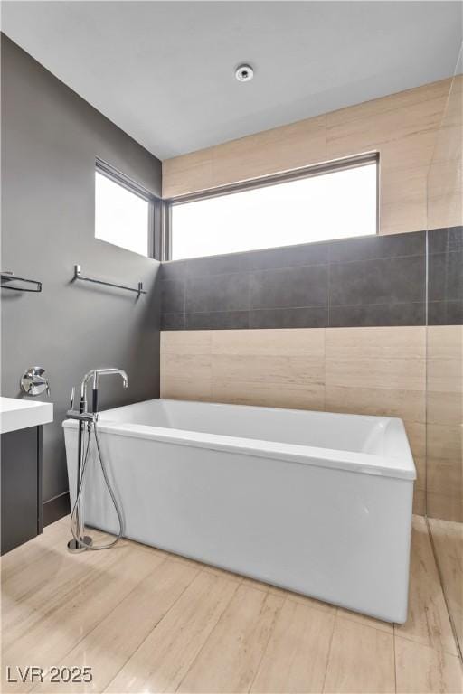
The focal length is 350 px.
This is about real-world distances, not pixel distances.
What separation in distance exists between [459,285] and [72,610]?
77.9 inches

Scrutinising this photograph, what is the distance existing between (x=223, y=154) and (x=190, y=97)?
0.57 meters

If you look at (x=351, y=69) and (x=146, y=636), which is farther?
(x=351, y=69)

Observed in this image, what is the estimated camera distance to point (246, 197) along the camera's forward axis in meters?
2.82

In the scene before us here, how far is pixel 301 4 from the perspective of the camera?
1.65 metres

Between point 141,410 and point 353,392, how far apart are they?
149cm

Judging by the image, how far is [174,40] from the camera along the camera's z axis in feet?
6.02

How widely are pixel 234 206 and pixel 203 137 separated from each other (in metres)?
0.55

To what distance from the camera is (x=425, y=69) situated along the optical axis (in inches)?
79.4

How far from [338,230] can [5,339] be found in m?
2.19

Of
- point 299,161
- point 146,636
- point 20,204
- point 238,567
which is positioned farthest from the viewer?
point 299,161

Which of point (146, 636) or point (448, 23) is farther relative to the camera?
point (448, 23)

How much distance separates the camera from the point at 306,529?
1.41 meters

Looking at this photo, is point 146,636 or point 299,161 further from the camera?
point 299,161

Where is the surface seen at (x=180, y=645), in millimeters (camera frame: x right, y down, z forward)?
(-178, 1043, 1207)

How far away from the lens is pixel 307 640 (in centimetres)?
123

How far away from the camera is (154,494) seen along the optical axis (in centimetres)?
171

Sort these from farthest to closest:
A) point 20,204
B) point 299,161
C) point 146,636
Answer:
point 299,161, point 20,204, point 146,636

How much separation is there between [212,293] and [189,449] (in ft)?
4.96

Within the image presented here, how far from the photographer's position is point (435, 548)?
5.66 ft

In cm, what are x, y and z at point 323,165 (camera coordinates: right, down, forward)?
(66, -131, 250)

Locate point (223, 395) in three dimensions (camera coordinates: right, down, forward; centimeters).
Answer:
(-6, 38, 275)

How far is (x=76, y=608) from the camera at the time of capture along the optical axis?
1367 mm
